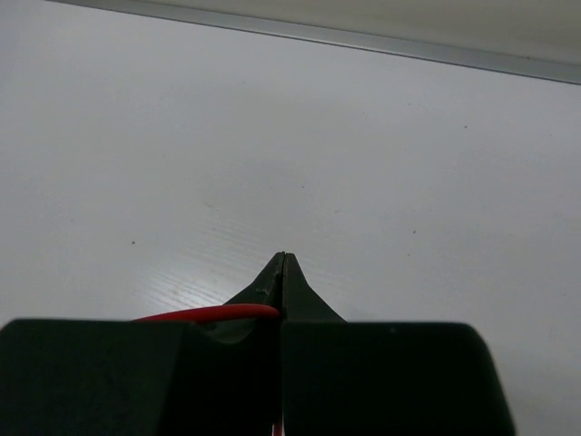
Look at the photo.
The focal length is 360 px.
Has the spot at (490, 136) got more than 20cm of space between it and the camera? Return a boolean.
True
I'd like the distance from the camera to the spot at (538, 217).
28.7cm
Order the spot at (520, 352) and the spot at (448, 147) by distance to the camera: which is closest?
The spot at (520, 352)
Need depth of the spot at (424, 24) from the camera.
36.6cm
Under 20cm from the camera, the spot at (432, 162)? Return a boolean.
False
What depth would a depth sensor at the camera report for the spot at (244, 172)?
34.4cm
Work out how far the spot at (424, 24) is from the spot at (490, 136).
14.2cm
